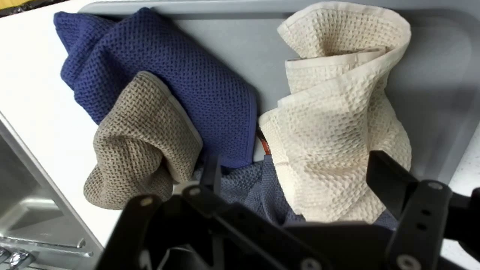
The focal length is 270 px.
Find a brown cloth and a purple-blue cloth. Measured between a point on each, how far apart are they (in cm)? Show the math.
Brown cloth: pixel (138, 142), depth ≈ 28.2 cm
Purple-blue cloth: pixel (180, 86), depth ≈ 27.7 cm
Gap in the image plane ≈ 7.2 cm
Depth gap = 28.2 - 27.7 = 0.5 cm
Straight-line distance = √(gap in the image plane² + depth gap²) = √(7.2² + 0.5²) = 7.2 cm
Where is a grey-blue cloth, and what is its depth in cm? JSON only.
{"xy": [242, 183], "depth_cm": 34.2}
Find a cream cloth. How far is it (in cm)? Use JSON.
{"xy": [334, 138], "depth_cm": 21.7}
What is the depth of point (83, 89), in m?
0.26
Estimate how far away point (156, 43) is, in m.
0.25
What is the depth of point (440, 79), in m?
0.24
